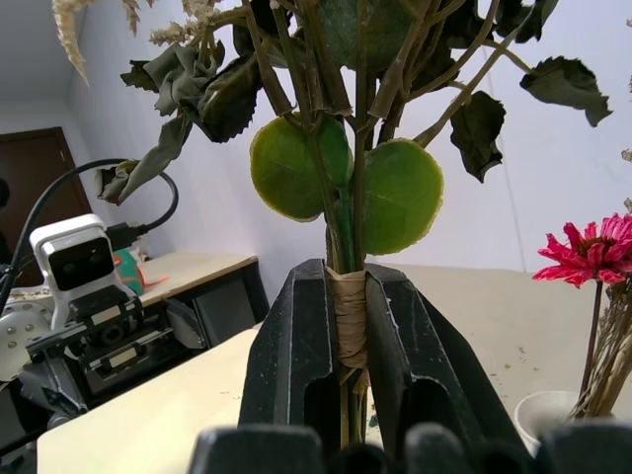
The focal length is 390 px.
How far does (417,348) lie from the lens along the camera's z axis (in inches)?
2.54

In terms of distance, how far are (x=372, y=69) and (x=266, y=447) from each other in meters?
0.079

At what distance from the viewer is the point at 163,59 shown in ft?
0.362

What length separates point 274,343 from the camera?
0.225 ft

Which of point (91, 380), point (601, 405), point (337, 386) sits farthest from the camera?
point (91, 380)

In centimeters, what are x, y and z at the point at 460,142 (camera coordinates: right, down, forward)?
(4.7, -2.9, 12.5)

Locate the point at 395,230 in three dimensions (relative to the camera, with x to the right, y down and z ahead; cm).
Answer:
(2.0, -0.1, 9.6)

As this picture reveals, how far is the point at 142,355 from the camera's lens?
299 millimetres

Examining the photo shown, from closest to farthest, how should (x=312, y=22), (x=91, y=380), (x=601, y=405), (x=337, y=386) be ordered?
(x=337, y=386) < (x=312, y=22) < (x=601, y=405) < (x=91, y=380)

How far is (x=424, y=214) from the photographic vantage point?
0.096 meters

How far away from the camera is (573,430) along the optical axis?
44 mm

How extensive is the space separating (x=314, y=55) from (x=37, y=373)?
26.2cm

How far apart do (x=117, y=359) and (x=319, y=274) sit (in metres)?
0.258

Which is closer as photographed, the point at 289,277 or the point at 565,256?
the point at 289,277

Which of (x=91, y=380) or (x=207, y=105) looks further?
(x=91, y=380)

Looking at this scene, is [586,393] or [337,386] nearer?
[337,386]

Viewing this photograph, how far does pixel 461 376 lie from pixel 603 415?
0.682 ft

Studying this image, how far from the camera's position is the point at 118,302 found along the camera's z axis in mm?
294

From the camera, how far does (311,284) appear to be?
8.3cm

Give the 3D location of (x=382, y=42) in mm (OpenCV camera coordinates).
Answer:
(15, -43, 87)

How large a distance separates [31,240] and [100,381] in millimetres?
112

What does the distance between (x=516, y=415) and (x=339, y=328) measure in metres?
0.206

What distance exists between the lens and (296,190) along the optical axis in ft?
0.308
